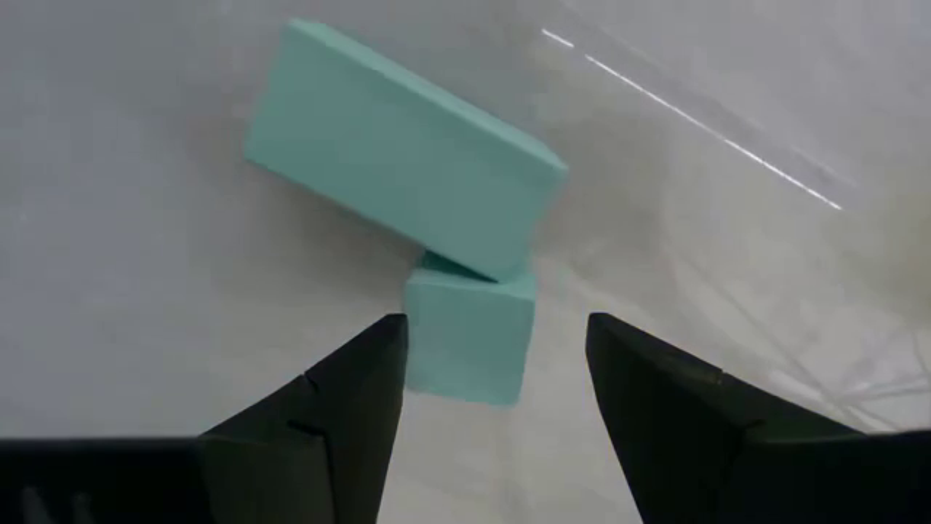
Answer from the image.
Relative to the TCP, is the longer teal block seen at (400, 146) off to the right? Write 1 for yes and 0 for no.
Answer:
0
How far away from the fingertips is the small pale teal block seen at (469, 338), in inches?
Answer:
0.4 inches
